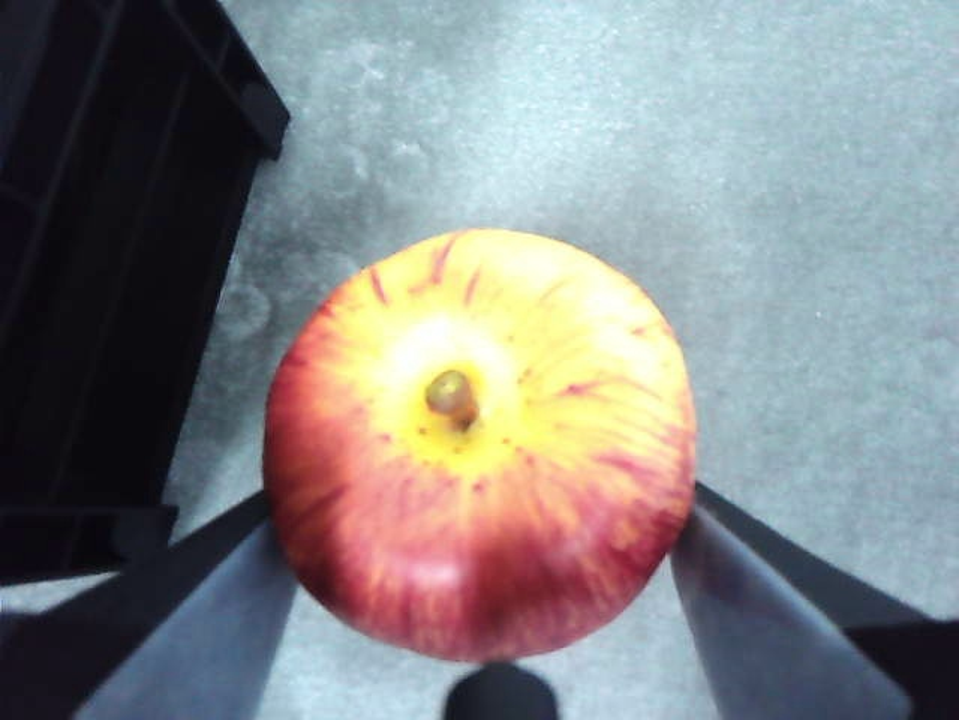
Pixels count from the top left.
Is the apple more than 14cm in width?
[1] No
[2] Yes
1
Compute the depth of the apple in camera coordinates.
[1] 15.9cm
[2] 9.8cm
2
